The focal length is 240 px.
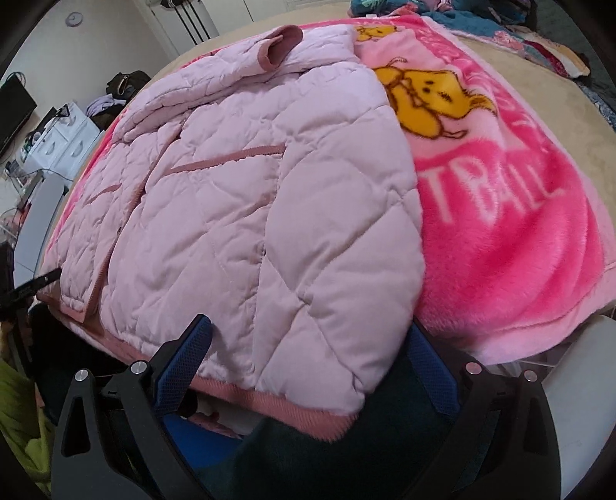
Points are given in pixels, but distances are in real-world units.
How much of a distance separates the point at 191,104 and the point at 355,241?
34.7 centimetres

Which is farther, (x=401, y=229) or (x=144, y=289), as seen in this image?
(x=144, y=289)

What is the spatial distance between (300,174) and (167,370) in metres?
0.129

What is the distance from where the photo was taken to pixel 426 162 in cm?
15.4

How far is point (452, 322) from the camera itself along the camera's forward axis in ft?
0.331

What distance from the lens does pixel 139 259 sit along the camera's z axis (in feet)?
0.505

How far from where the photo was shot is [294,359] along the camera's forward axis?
9.7cm

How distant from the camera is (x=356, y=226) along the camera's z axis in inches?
4.46

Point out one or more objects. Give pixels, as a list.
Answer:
- beige bed [558,127]
- blanket [520,239]
- dark screen [14,115]

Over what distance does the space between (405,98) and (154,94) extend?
0.412 metres

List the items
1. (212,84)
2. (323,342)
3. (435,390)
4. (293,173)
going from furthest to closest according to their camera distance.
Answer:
1. (212,84)
2. (293,173)
3. (323,342)
4. (435,390)

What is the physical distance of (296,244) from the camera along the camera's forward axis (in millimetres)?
120

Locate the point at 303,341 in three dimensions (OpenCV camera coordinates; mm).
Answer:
(-1, 39, 100)

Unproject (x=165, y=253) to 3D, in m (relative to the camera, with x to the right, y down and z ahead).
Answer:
(-0.099, 0.000, 0.146)

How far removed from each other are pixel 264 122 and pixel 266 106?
1.34 inches

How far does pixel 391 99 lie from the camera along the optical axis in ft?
0.705

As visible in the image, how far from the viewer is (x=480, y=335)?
94 millimetres

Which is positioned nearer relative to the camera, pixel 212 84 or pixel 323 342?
pixel 323 342
